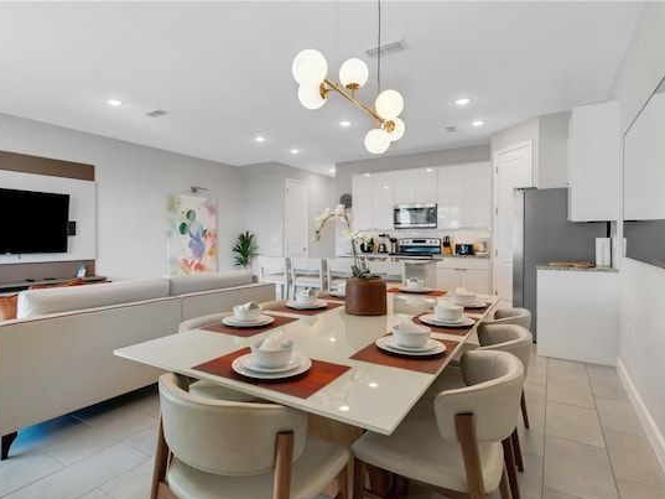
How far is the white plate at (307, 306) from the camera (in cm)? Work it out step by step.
Opposite edges: (286, 306), (328, 303)
Real size ≈ 24.9 cm
Size in the image = √((328 − 286)² + (306 − 303)²) = 42 px
Focal length ≈ 380 px
Depth = focal length × real size / size in the image = 380 × 24.9 / 42 = 225.3 cm
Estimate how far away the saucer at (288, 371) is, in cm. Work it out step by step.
Opposite edges: (231, 367), (311, 365)
Real size ≈ 25.2 cm
Size in the image = √((311 − 231)² + (367 − 365)²) = 80 px
Depth = focal length × real size / size in the image = 380 × 25.2 / 80 = 119.7 cm
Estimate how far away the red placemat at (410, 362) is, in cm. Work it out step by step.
Opposite edges: (350, 357), (451, 352)
Real size ≈ 35.3 cm
Size in the image = √((451 − 350)² + (357 − 352)²) = 101 px
Depth = focal length × real size / size in the image = 380 × 35.3 / 101 = 132.8 cm
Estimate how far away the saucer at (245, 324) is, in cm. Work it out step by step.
Opposite edges: (221, 322), (274, 320)
Real size ≈ 25.6 cm
Size in the image = √((274 − 221)² + (322 − 320)²) = 53 px
Depth = focal length × real size / size in the image = 380 × 25.6 / 53 = 183.5 cm
